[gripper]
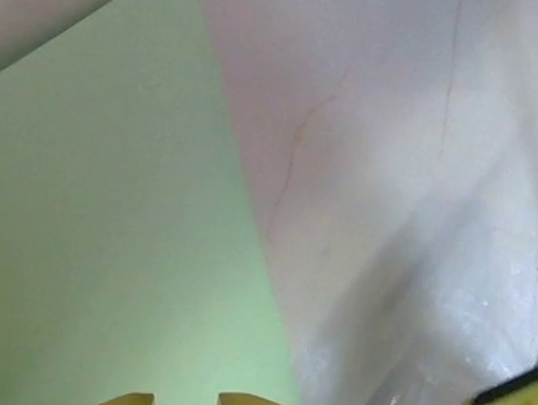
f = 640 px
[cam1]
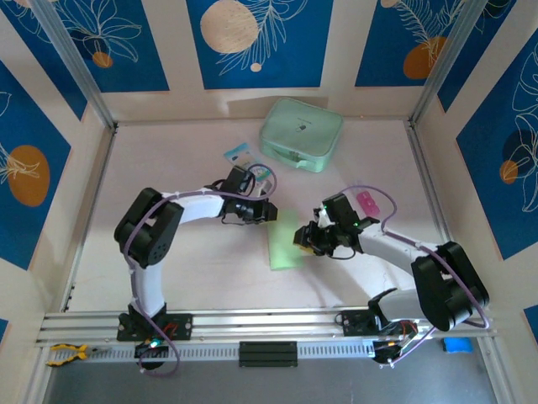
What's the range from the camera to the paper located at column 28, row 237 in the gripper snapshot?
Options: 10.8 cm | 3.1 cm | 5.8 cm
10.8 cm
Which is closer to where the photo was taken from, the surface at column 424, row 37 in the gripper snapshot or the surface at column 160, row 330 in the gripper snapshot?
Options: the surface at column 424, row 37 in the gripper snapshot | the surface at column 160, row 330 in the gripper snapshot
the surface at column 160, row 330 in the gripper snapshot
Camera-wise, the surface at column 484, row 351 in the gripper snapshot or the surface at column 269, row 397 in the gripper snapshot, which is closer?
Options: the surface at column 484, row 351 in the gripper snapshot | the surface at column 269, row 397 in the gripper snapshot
the surface at column 269, row 397 in the gripper snapshot
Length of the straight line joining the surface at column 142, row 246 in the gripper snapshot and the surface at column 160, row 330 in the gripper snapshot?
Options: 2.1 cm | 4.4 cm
2.1 cm
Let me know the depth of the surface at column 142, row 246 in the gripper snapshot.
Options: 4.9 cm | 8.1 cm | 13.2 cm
13.2 cm
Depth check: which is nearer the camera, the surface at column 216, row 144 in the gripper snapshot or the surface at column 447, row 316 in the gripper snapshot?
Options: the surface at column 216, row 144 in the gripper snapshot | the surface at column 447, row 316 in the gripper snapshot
the surface at column 216, row 144 in the gripper snapshot
